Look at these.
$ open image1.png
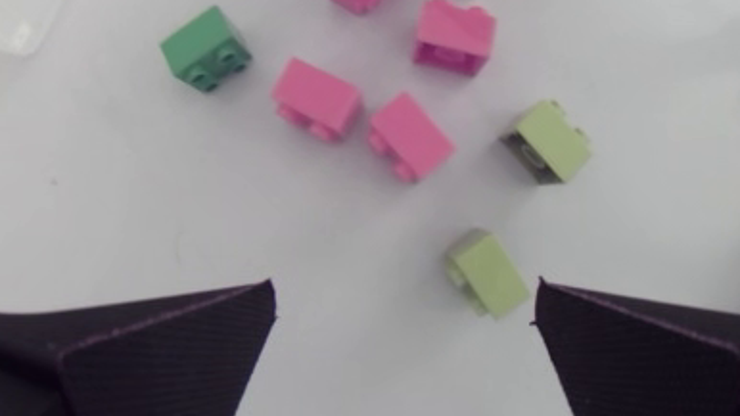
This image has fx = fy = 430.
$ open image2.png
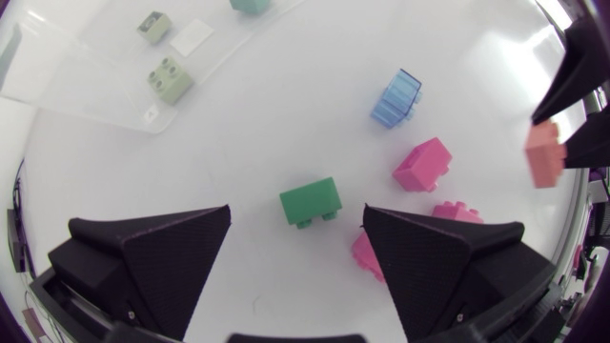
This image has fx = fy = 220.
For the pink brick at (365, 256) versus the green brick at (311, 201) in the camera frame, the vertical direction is down.
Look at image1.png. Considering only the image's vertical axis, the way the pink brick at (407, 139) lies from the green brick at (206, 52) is down.
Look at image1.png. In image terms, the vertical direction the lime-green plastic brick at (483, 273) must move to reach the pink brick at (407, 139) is up.
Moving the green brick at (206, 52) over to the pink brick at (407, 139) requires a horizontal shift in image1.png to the right.
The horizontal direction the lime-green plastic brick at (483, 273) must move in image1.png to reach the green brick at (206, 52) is left.
